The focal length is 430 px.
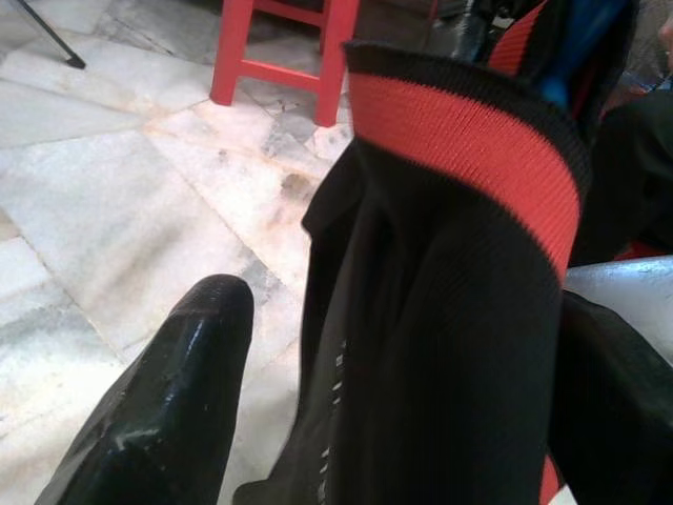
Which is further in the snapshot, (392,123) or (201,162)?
(201,162)

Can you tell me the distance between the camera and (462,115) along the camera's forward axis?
60 millimetres

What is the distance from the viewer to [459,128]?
0.199 feet

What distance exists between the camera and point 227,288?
0.085 m

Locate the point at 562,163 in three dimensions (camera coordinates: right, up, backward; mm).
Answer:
(31, 13, -60)

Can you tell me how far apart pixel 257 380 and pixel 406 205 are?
2.428 feet

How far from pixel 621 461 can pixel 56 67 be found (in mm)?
1274

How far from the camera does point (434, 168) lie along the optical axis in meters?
0.064

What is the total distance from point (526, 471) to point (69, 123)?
3.668ft

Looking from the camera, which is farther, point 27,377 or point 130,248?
point 130,248

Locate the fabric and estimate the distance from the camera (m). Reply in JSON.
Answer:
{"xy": [442, 317], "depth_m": 0.062}

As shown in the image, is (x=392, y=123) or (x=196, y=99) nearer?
(x=392, y=123)

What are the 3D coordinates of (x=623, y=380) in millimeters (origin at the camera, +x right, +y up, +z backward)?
(43, -19, -65)

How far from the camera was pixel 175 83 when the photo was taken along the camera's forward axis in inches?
42.64

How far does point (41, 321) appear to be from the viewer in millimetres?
703

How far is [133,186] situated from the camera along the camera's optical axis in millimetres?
890

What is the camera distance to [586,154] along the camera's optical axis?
0.206ft

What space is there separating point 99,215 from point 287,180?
16.01 inches
